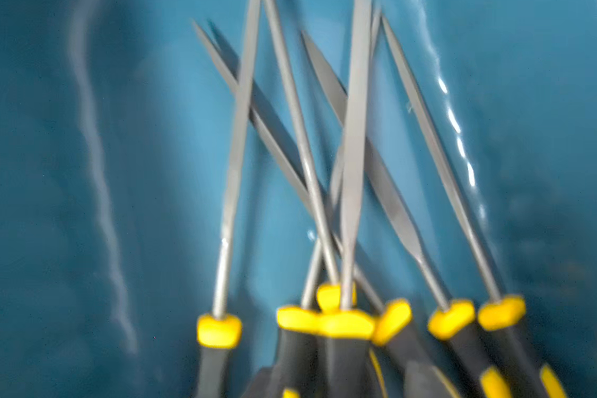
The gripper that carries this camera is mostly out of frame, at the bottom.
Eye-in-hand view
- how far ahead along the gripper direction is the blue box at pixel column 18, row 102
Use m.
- 0.031 metres.
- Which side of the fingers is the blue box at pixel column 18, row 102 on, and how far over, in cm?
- Left: 8.6 centimetres.
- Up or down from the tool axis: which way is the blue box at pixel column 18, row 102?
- Up.
